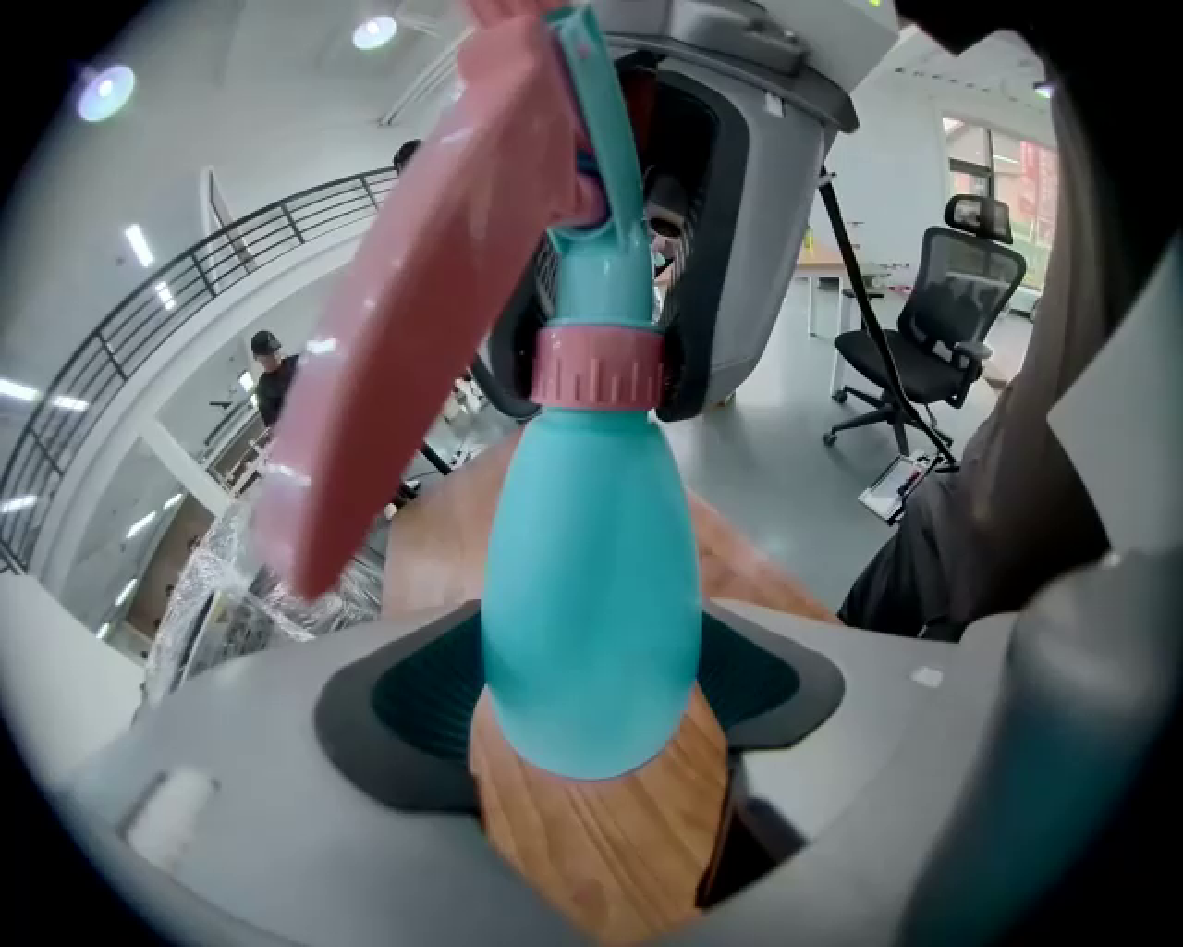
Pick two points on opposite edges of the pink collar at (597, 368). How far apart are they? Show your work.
True size ≈ 1.6 cm
Opposite edges: (595, 410), (600, 325)
Size in the image = √((600 - 595)² + (410 - 325)²) = 85 px
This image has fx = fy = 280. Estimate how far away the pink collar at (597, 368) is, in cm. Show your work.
Depth = focal length × true size / size in the image = 280 × 1.6 / 85 = 5.3 cm
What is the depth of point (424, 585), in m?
0.44
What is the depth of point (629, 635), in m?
0.06
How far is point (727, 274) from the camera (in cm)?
3.5
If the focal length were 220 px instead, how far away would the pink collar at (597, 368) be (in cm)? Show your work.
Depth = focal length × true size / size in the image = 220 × 1.6 / 85 = 4.1 cm
